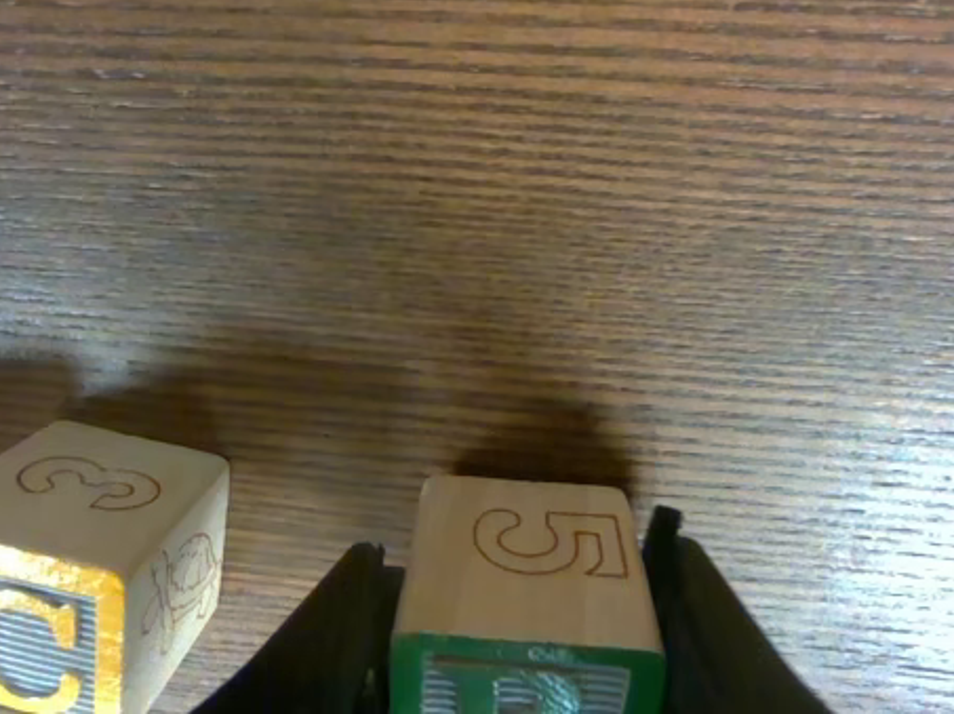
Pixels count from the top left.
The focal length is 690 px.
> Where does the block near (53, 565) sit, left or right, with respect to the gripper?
Easy: left.
